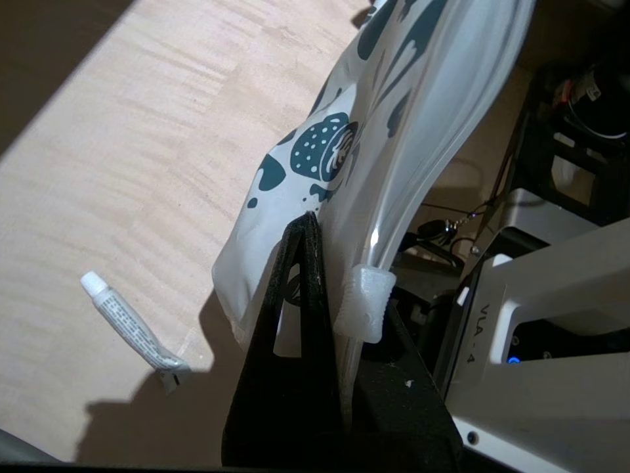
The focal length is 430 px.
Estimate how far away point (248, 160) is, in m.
0.264
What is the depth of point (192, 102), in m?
0.267
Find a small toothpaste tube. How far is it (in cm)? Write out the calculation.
Location: (134, 328)
Endpoints: (86, 273), (177, 377)
Apparent size = √((177 − 86)² + (377 − 273)²) = 138 px
True size ≈ 7.0 cm
Distance from the camera = focal length × true size ÷ apparent size = 430 × 7.0 ÷ 138 = 21.8 cm
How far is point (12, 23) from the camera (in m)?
0.255
